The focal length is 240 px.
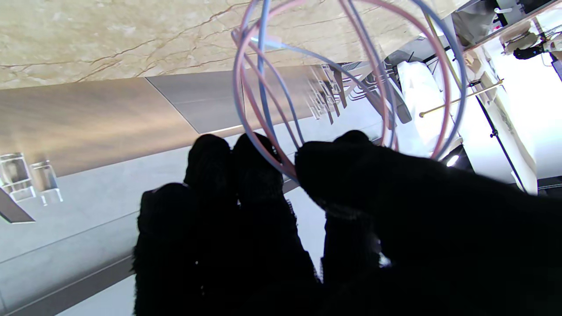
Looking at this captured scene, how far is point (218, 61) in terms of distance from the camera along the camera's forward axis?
466 mm

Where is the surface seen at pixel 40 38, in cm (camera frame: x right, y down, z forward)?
(-27.4, -13.6, 26.7)

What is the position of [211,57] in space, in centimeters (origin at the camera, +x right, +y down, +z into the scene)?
(-12.7, -18.6, 44.1)

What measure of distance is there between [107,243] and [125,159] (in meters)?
0.136

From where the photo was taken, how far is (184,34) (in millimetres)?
356

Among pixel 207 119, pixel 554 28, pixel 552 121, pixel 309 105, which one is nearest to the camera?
pixel 207 119

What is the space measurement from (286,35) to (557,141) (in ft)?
11.295

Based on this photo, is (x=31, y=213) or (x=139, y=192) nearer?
(x=31, y=213)

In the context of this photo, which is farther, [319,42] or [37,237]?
[319,42]

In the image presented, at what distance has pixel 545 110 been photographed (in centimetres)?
235.5

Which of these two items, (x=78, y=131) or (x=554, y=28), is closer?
(x=78, y=131)

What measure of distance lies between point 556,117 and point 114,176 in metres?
3.631

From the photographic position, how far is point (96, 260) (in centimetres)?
34.4

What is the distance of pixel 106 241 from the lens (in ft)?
1.174

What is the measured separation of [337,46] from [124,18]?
1.615 ft

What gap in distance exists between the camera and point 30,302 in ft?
0.964

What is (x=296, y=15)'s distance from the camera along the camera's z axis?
0.423m

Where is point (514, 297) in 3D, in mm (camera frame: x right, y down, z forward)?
(39, 24, 39)

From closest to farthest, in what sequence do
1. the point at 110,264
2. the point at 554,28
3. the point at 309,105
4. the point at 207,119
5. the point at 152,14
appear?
1. the point at 152,14
2. the point at 110,264
3. the point at 207,119
4. the point at 309,105
5. the point at 554,28

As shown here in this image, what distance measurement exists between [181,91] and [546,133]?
11.611 ft

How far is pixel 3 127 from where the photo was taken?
328 millimetres

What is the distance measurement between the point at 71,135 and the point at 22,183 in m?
0.089

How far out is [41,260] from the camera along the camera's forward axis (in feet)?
1.023
